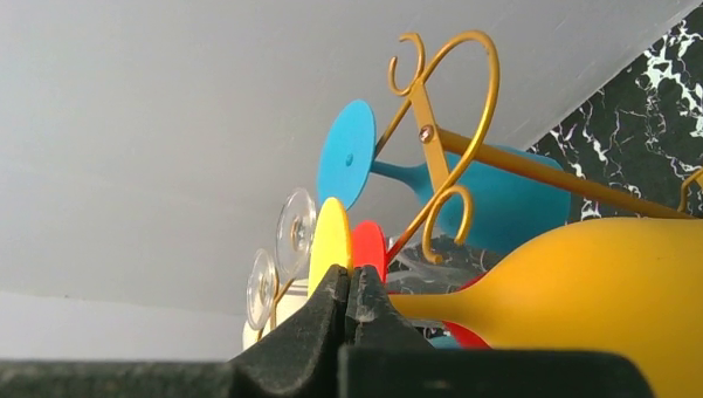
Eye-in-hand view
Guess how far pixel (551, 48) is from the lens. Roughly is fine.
538mm.
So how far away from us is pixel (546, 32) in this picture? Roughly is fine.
522mm.
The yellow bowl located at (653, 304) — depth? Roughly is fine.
177mm.
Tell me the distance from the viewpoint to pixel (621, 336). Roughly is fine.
177mm.
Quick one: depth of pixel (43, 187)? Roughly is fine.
712mm.
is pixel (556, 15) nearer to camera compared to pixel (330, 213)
No.
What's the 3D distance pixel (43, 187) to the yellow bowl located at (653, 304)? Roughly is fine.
755mm.
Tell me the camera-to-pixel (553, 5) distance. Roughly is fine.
495mm.
